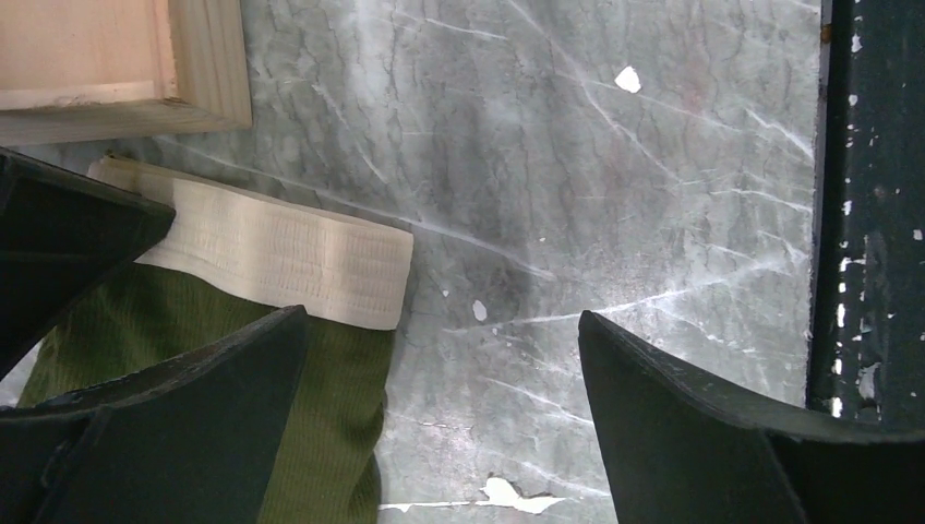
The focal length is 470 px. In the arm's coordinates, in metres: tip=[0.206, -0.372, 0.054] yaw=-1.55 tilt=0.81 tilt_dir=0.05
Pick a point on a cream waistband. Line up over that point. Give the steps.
Cream waistband: at (284, 253)
Going straight down, the gripper lands at: (449, 300)
Gap right in the image ~ -0.067 m
Gap up in the image ~ 0.018 m
Image right, in the arm's axes = (cos(yaw), sin(yaw)) = (cos(-1.55), sin(-1.55)) = (0.021, -1.000)
Image up, in the arm's axes = (-sin(yaw), cos(yaw)) = (1.000, 0.021)
Move = gap right * image right + gap up * image up = -0.067 * (0.021, -1.000) + 0.018 * (1.000, 0.021) = (0.017, 0.067) m
Target = tip + move = (0.206, -0.372) + (0.017, 0.067) = (0.223, -0.305) m
Length of the move = sqrt(0.017**2 + 0.067**2) = 0.069 m
Lined up to begin with (within 0.02 m)? 0.069 >= 0.02, so no
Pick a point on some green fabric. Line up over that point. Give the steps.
Green fabric: at (155, 313)
Going straight down, the gripper lands at: (449, 300)
Gap right in the image ~ -0.116 m
Gap up in the image ~ -0.006 m
Image right, in the arm's axes = (cos(yaw), sin(yaw)) = (cos(-1.55), sin(-1.55)) = (0.021, -1.000)
Image up, in the arm's axes = (-sin(yaw), cos(yaw)) = (1.000, 0.021)
Move = gap right * image right + gap up * image up = -0.116 * (0.021, -1.000) + (-0.006) * (1.000, 0.021) = (-0.008, 0.116) m
Target = tip + move = (0.206, -0.372) + (-0.008, 0.116) = (0.198, -0.256) m
Length of the move = sqrt((-0.008)**2 + 0.116**2) = 0.116 m
Lined up to begin with (within 0.02 m)? 0.116 >= 0.02, so no
